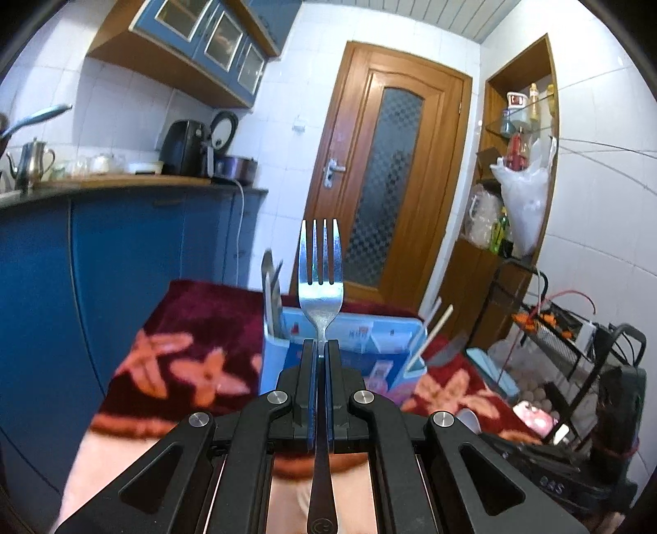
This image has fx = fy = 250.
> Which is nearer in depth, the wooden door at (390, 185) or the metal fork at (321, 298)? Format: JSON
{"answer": "metal fork"}
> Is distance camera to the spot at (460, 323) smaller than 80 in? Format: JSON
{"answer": true}
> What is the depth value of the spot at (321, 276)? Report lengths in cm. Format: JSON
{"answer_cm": 14.5}
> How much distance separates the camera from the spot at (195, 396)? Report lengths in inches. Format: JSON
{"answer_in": 10.1}
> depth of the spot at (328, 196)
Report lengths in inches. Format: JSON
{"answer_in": 56.9}
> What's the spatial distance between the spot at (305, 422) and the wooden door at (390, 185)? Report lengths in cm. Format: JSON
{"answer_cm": 151.7}
